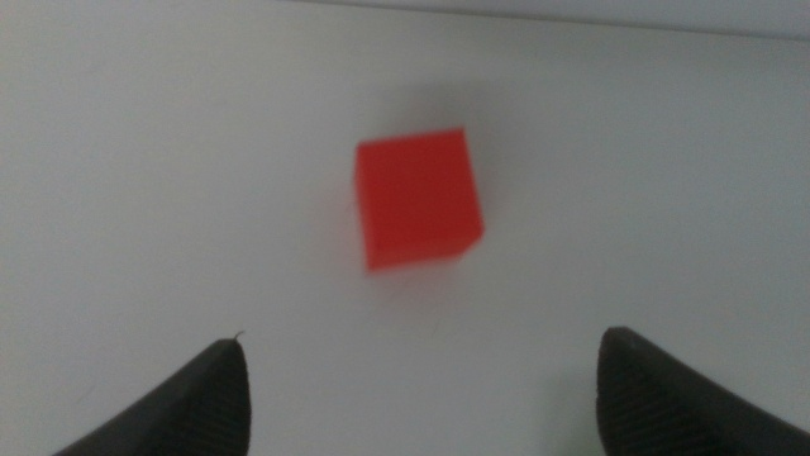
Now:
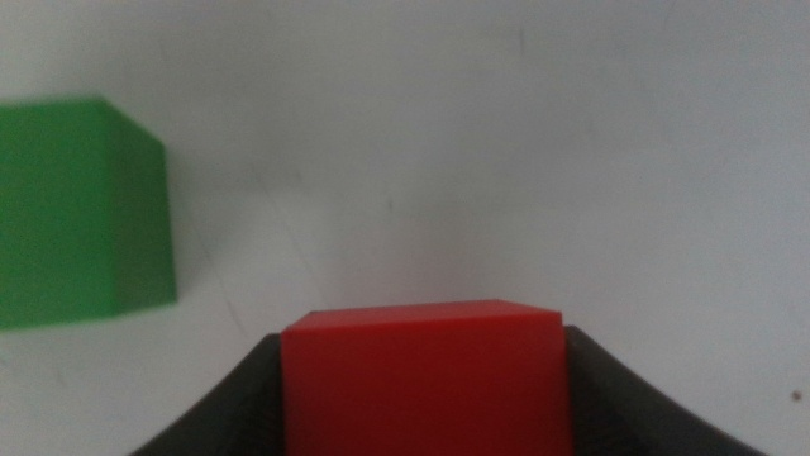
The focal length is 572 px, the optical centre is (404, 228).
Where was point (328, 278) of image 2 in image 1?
out of view
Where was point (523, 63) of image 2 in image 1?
out of view
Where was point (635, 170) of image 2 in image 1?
out of view
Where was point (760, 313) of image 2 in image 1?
out of view
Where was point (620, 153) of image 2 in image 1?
out of view
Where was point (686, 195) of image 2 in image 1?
out of view
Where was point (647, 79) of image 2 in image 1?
out of view
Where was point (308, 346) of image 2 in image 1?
moved
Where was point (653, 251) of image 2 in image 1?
out of view
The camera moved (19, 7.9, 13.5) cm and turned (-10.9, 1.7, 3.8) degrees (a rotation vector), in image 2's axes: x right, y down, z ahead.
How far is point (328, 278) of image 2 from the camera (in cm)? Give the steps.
In image 1: out of view, so can't triangulate
Estimated depth ≈ 18.2 cm
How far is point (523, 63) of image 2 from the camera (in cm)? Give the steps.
In image 1: out of view, so can't triangulate
Estimated depth ≈ 19.6 cm
